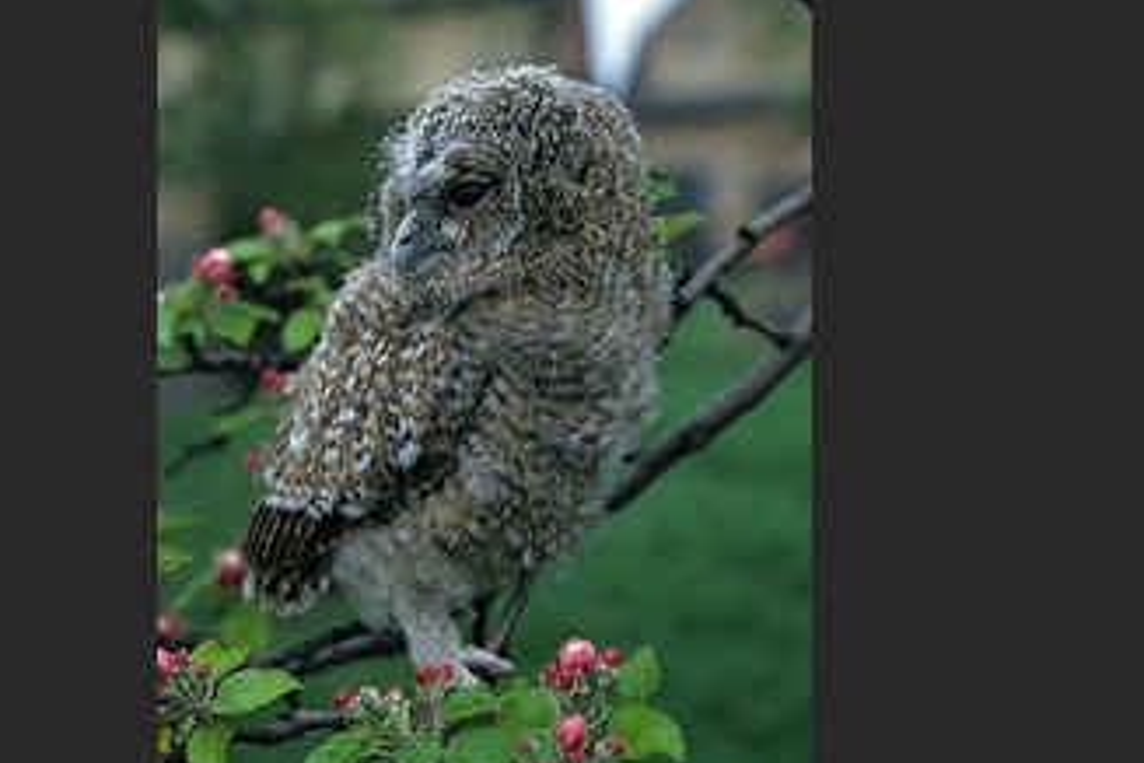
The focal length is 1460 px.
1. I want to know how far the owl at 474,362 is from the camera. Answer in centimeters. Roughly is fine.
60
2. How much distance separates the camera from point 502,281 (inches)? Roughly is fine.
23
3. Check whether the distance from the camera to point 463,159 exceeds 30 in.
nope
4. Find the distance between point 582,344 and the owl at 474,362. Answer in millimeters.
45
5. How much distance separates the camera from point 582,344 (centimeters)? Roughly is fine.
60
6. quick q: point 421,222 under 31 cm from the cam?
nope
